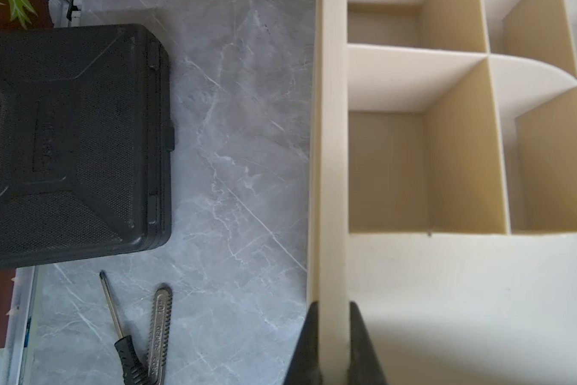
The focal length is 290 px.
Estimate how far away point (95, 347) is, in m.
0.309
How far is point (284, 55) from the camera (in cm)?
39.4
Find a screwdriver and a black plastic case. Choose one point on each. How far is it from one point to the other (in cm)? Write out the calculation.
Screwdriver: at (134, 373), depth: about 29.0 cm
Black plastic case: at (66, 92), depth: about 29.7 cm
Gap across the image: about 27.6 cm
Depth gap = 29.7 - 29.0 = 0.7 cm
Total distance = sqrt(gap across the image^2 + depth gap^2) = sqrt(27.6^2 + 0.7^2) = 27.6 cm
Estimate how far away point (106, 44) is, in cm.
31.0
